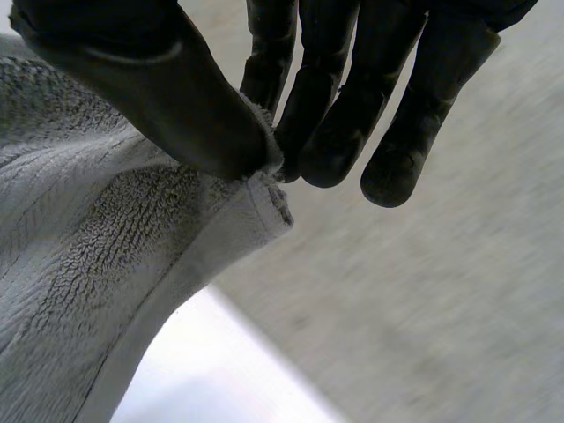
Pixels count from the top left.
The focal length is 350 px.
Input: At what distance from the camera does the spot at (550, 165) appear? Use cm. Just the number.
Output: 45.6
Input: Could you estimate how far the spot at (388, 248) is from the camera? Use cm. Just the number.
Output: 52.8
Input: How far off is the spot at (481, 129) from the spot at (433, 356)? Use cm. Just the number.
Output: 33.2
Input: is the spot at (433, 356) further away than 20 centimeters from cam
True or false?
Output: true
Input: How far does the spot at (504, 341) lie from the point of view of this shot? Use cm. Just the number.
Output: 46.8
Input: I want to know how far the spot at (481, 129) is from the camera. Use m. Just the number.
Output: 0.488
